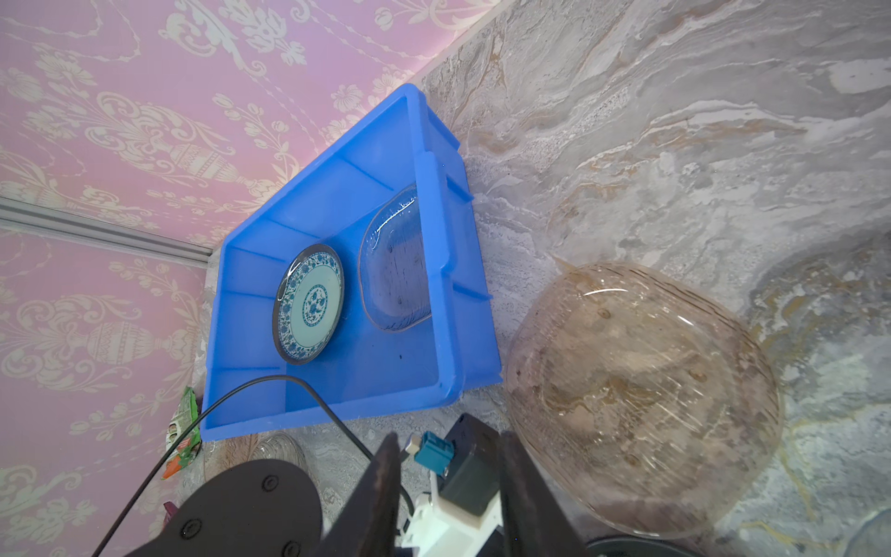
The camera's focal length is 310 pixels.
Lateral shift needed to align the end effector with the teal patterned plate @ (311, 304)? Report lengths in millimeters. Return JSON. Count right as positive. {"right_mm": -184}
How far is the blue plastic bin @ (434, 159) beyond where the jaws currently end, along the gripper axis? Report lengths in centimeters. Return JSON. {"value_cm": 17.8}
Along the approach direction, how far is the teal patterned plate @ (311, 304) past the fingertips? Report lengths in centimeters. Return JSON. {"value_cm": 30.7}
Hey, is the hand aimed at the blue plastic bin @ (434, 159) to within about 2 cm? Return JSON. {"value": false}
